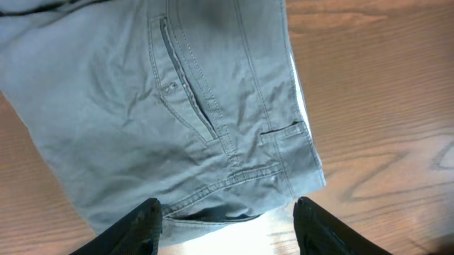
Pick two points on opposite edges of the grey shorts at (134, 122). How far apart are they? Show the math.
Actual size ≈ 29.4 cm
Opposite edges: (25, 124), (306, 119)
Apparent size = sqrt((306 - 25)^2 + (124 - 119)^2) = 281 px
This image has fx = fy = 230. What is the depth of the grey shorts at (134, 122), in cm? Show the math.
Distance = focal length * actual size / apparent size = 230 * 29.4 / 281 = 24.1 cm
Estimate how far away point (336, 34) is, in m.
0.268
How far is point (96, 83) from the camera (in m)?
0.231
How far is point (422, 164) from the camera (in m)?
0.327
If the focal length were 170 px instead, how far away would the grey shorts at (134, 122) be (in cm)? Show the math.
Distance = focal length * actual size / apparent size = 170 * 29.4 / 281 = 17.8 cm
